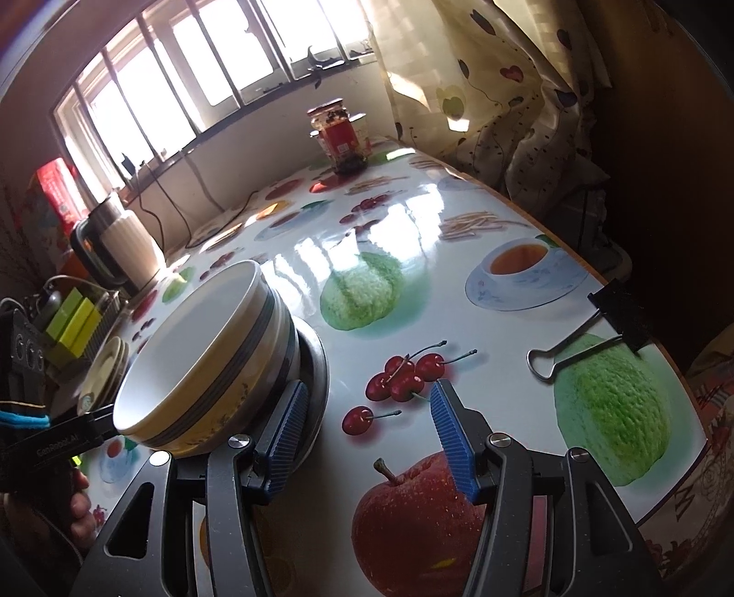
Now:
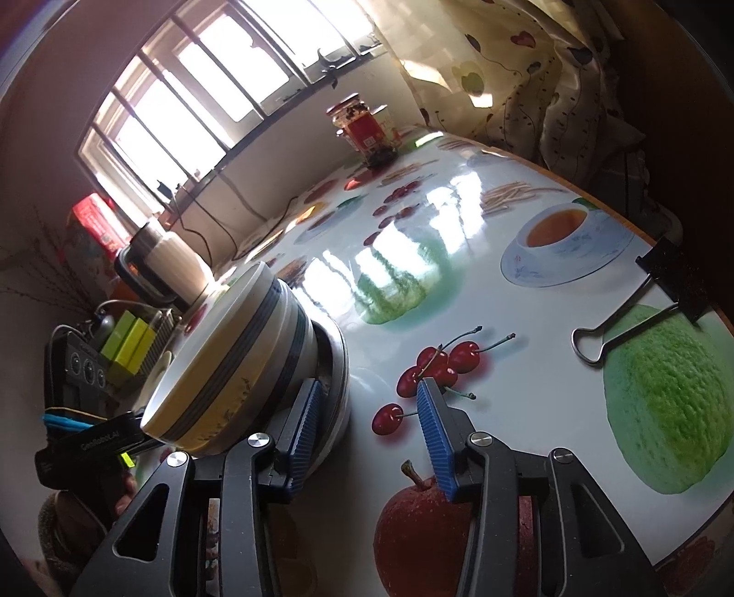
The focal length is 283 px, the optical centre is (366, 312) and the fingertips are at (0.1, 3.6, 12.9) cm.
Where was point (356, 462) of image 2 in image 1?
[328, 461]
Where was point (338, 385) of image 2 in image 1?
[320, 389]
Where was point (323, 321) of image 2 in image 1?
[300, 324]
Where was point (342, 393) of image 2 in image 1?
[325, 397]
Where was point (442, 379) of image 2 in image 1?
[410, 385]
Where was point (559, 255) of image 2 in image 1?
[519, 284]
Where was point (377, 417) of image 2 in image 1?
[347, 418]
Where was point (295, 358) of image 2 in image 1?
[289, 362]
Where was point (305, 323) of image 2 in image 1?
[293, 327]
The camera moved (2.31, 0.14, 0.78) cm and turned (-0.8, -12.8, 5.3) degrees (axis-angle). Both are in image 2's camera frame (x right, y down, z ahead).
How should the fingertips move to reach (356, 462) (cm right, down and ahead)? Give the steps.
Match in image 1: (328, 461)
Lens distortion: large, but it has little effect on this depth
Corrected for the turn = (328, 461) rotated by (0.8, 12.8, -5.3) degrees = (405, 456)
Disparity in x = 405 − 356 = 49 px
Pixels from centre = 405 − 366 = 39 px
Depth = (focal length × move right − pixels from centre × move ahead) ÷ disparity = (283 × 2.31 − 39 × 0.78) ÷ 49 = (653.73 − 30.42) ÷ 49 = 623.31 ÷ 49 = 12.7 cm
Right of the camera ≈ -0.5 cm
Down from the camera ≈ 7.5 cm
Offset = (right, down, depth) − fingertips = (-0.5, 7.5, 12.7) − (0.1, 3.6, 12.9) = (-0.6, 3.9, -0.2) cm
Would closing now pinch that exact spot? no
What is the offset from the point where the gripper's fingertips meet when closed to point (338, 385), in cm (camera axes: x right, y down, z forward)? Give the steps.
Match in image 1: (320, 389)
Lens distortion: small
Corrected for the turn = (320, 389) rotated by (0.8, 12.8, -5.3) degrees = (391, 385)
Disparity in x = 391 − 338 = 53 px
Pixels from centre = 391 − 366 = 25 px
Depth = (focal length × move right − pixels from centre × move ahead) ÷ disparity = (283 × 2.31 − 25 × 0.78) ÷ 53 = (653.73 − 19.5) ÷ 53 = 634.23 ÷ 53 = 12.0 cm
Right of the camera = (x − centre x) × depth ÷ focal length = (338 − 366) × 12.0 ÷ 283 = -1.2 cm
Down from the camera = (y − centre y) × depth ÷ focal length = (385 − 312) × 12.0 ÷ 283 = 3.1 cm
Offset = (right, down, depth) − fingertips = (-1.2, 3.1, 12.0) − (0.1, 3.6, 12.9) = (-1.3, -0.5, -0.9) cm
Would closing now pinch that exact spot? yes
